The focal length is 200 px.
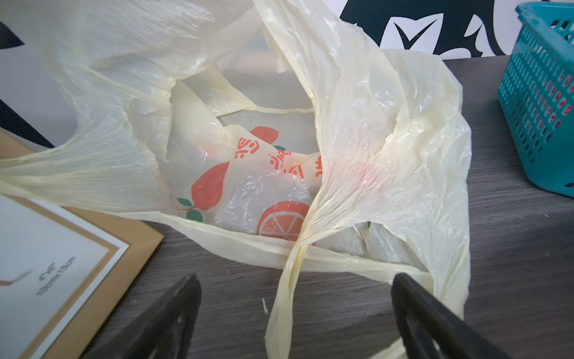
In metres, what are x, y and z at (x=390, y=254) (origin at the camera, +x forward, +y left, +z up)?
(0.161, -0.080, -0.060)

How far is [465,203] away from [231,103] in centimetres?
29.8

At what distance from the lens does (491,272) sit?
160 mm

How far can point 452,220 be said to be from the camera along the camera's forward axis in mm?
166

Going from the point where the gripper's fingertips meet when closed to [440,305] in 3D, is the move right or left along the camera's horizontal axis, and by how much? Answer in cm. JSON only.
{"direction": "right", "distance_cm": 5.4}

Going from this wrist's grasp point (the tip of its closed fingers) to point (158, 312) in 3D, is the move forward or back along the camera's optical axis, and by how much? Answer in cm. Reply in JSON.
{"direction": "back", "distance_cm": 2.5}

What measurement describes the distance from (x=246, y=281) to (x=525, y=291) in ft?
0.700

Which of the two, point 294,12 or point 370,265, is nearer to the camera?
point 294,12

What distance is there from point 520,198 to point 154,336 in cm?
31.0

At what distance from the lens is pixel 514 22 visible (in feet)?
1.319

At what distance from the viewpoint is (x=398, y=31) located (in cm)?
38.6

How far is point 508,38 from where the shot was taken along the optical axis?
0.419 metres

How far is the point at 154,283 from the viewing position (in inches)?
6.33

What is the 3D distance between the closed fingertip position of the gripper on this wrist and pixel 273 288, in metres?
0.072

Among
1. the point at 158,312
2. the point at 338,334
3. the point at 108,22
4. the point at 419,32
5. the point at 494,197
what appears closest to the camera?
the point at 158,312

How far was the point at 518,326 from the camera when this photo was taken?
13.8 cm

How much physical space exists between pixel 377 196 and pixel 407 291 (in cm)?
7.9

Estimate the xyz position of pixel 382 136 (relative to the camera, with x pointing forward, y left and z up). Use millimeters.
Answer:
(159, -73, 28)

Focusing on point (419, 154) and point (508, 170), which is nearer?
point (419, 154)

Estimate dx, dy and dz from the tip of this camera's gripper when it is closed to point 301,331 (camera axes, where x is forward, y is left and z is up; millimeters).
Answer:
(44, -8, -52)

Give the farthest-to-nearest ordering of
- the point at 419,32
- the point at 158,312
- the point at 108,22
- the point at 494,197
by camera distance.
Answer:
the point at 419,32
the point at 494,197
the point at 108,22
the point at 158,312

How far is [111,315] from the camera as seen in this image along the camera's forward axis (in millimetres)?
147

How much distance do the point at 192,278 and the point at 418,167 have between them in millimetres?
176

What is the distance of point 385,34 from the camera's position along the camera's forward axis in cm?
38.7

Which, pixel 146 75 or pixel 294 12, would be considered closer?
pixel 294 12

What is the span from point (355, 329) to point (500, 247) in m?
0.145

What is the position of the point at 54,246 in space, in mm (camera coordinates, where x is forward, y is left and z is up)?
(128, 150, -43)
